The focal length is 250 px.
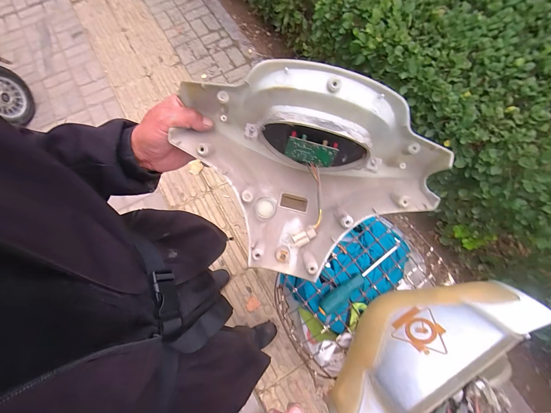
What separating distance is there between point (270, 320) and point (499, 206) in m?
1.05

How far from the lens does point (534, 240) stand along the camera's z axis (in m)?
0.91

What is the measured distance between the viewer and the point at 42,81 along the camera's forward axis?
1.82 meters

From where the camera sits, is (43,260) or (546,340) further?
(546,340)

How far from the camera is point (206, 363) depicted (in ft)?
1.12

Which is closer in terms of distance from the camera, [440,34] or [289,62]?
[289,62]

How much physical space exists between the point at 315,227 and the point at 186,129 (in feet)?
0.70

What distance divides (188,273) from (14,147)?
24.6 cm

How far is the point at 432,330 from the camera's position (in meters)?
0.35

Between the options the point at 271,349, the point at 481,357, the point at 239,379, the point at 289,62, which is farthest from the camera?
the point at 271,349

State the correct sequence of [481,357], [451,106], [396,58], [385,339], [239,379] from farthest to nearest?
[396,58]
[451,106]
[239,379]
[385,339]
[481,357]

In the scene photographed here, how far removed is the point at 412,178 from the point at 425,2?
114.6 cm

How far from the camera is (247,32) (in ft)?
6.65

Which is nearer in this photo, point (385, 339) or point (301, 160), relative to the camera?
point (301, 160)

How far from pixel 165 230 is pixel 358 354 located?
1.228 feet

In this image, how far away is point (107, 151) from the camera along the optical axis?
321mm

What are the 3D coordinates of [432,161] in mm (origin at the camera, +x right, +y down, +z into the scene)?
(204, -59, 327)

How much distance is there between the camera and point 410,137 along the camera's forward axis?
298mm

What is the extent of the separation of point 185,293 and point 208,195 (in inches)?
46.63

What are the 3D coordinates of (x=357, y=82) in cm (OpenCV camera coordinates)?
(8.8, -13.3, 26.9)

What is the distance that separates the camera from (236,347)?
0.41 meters

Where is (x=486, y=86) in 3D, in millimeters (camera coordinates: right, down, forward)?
(769, -440, 920)

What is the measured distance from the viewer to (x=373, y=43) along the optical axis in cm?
103.0
